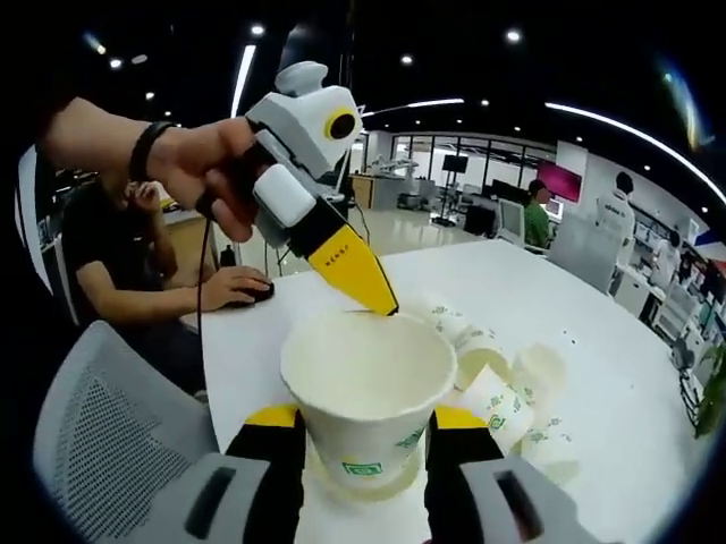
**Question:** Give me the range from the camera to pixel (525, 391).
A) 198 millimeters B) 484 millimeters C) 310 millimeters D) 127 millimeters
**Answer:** A

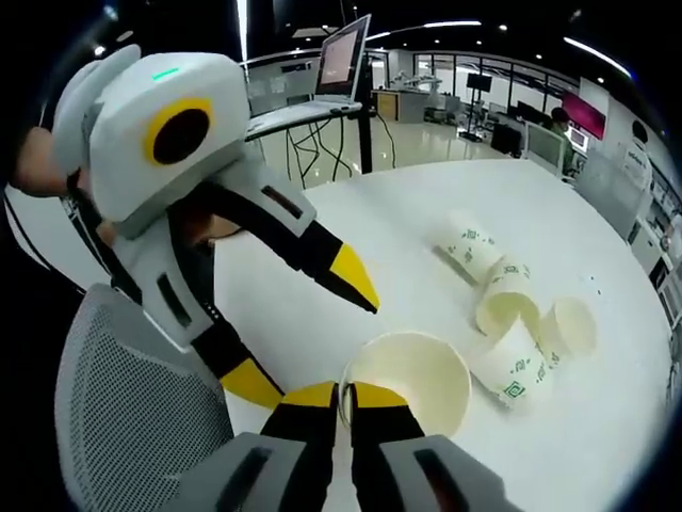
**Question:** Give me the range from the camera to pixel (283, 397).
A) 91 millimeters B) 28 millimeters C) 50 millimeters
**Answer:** A

